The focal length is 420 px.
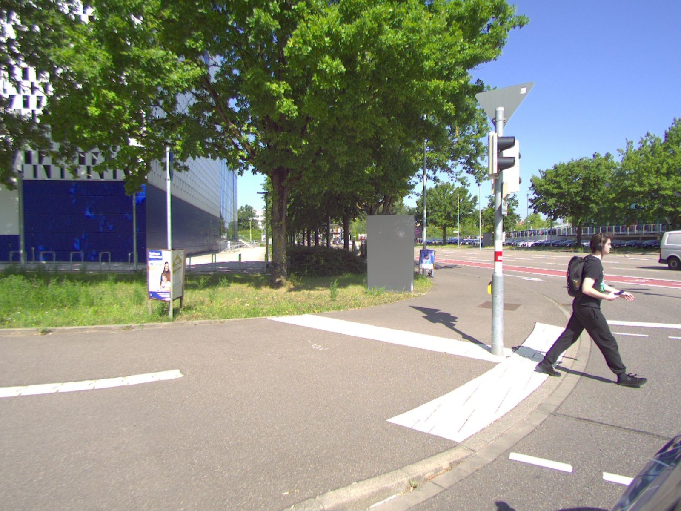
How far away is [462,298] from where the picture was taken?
1184 centimetres

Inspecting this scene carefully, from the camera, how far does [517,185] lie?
631 cm

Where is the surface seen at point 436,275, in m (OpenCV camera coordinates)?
(4.56, 0.93, 20.40)

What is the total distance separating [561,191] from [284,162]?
53126 millimetres

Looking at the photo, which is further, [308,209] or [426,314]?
[308,209]

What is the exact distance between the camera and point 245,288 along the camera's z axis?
14.2m

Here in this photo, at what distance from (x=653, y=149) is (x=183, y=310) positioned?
4631cm

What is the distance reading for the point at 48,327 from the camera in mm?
6231

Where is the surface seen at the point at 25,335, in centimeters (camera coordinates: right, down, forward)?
(-459, 113, 601)

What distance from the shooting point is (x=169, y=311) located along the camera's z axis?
320 inches

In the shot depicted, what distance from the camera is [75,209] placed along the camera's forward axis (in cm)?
2397

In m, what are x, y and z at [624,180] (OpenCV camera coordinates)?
(29.27, -7.46, 44.63)

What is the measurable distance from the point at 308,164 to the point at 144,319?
6700 millimetres

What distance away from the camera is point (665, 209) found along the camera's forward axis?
140 feet

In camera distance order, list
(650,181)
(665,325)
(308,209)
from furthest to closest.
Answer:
(650,181) → (308,209) → (665,325)

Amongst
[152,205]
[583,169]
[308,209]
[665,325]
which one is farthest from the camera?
[583,169]

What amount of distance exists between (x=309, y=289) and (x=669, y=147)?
44.9m

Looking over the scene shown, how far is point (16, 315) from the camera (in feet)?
21.7

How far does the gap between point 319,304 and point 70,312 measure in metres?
5.09

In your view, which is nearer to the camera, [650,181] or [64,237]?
[64,237]

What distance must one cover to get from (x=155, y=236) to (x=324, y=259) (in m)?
13.5

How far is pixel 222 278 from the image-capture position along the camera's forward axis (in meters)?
16.4

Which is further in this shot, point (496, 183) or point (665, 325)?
point (665, 325)
